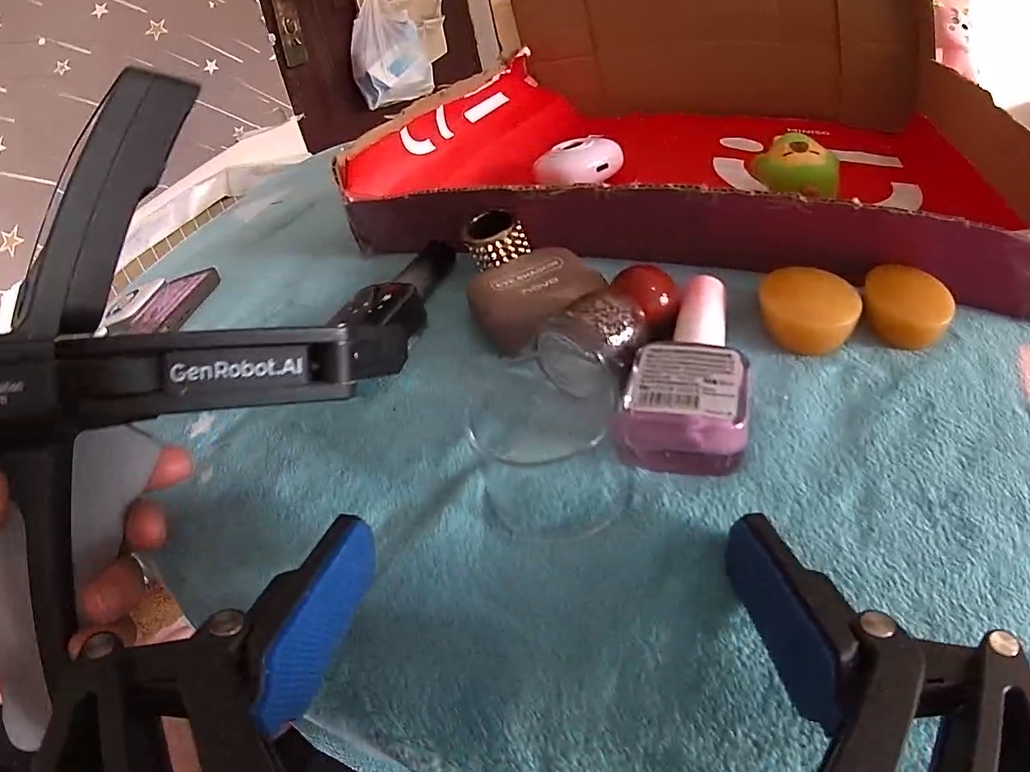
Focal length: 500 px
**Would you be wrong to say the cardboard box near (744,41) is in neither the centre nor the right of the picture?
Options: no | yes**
yes

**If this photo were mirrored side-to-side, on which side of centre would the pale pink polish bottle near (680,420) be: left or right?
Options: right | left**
left

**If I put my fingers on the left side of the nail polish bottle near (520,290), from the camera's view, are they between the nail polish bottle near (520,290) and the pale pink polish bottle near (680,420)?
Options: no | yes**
no

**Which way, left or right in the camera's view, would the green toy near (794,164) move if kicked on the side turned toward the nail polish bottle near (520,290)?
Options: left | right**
right

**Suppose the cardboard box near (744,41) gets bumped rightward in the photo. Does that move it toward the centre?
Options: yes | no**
no

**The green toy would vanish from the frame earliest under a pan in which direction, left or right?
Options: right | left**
left

